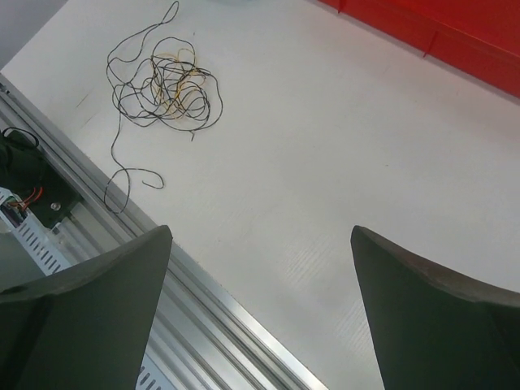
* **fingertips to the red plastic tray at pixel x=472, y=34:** 38.3 cm
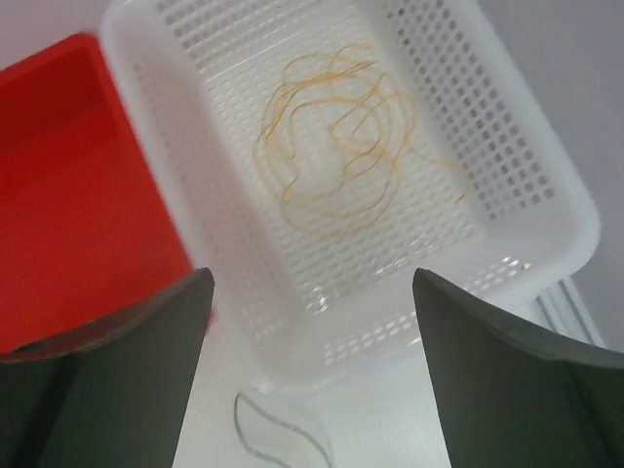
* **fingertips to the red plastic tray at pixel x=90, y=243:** 35.4 cm
